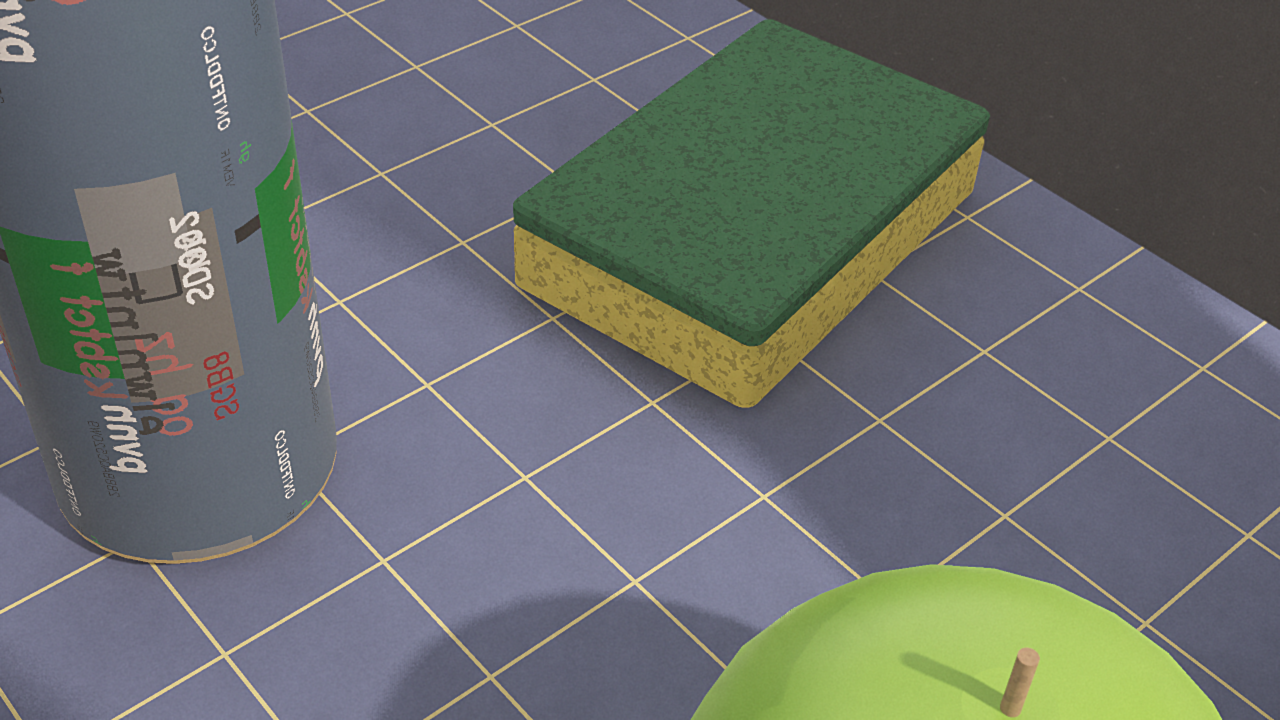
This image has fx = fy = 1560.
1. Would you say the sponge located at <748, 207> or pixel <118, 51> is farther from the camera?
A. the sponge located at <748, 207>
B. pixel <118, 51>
A
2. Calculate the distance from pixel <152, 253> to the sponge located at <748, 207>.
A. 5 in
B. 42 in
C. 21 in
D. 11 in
A
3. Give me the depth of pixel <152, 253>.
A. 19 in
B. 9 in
B
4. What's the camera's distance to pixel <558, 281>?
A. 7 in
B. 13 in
B
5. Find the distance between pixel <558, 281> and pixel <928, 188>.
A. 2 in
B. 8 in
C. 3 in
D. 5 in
C
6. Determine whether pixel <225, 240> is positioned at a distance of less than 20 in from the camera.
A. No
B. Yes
B
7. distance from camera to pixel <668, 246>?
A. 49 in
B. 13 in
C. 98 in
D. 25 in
B
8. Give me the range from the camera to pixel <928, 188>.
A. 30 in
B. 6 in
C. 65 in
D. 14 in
D
